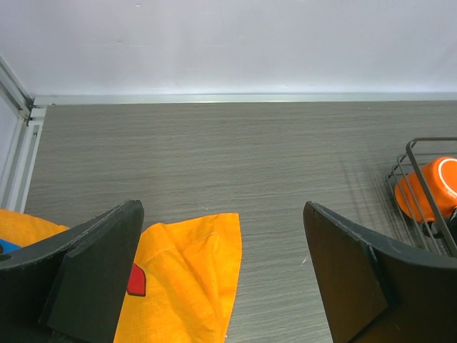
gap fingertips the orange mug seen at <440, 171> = 0.419 meters
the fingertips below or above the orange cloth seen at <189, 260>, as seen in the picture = above
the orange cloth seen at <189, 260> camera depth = 0.401 meters
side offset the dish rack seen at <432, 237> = 0.322 meters right
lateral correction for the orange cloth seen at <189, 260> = left
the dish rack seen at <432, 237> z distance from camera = 0.434 meters
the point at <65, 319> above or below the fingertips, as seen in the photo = below
